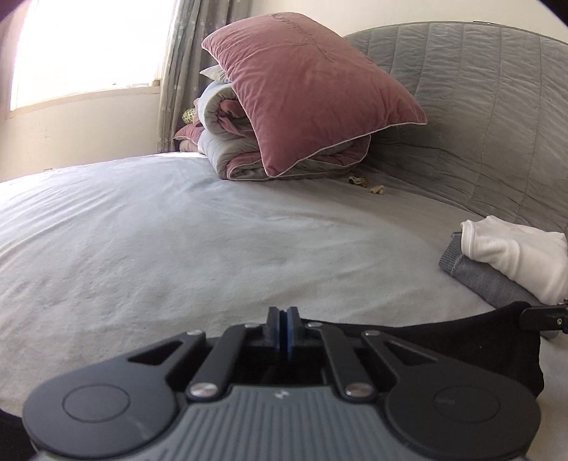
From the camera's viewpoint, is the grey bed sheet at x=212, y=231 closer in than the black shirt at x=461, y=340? No.
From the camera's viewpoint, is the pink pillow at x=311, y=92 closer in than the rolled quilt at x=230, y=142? Yes.
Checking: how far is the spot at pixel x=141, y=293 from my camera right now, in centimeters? 21.7 centimeters.
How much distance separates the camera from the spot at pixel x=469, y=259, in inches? 10.8 inches.
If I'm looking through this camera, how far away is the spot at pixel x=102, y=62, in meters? 1.403 meters.
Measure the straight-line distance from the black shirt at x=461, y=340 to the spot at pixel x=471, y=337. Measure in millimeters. 11 millimeters.
